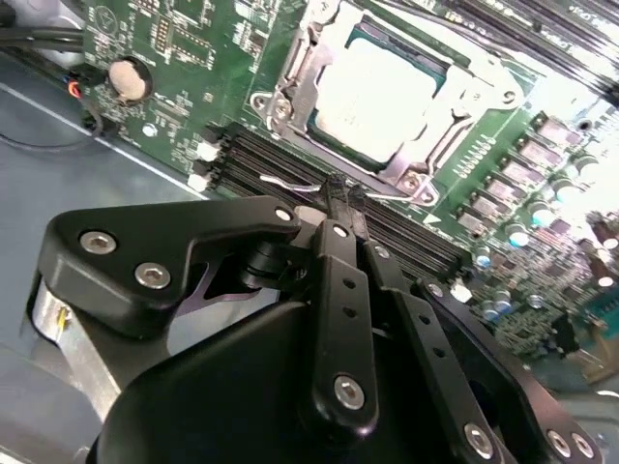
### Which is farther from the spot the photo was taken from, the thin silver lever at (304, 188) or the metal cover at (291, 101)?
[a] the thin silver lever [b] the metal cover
[a]

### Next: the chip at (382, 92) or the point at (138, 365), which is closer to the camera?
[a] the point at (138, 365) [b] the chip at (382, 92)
[a]

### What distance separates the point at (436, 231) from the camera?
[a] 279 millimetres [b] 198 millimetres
[b]

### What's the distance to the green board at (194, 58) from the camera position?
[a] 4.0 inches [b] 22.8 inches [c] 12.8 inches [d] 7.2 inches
[d]

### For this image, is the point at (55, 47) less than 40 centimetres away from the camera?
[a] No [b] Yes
[b]

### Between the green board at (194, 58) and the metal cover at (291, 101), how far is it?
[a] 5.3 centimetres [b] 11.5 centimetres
[a]

